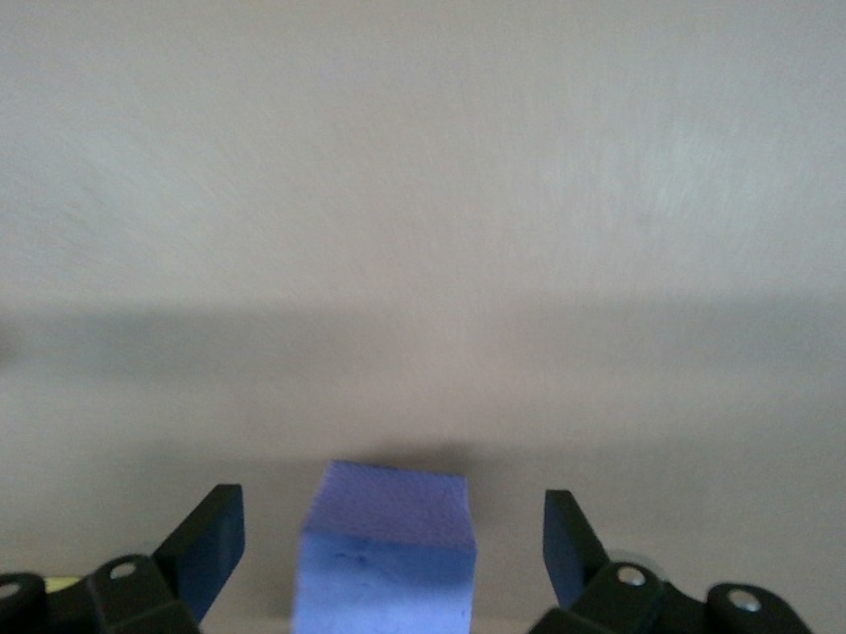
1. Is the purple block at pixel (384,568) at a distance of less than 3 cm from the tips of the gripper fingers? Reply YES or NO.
YES
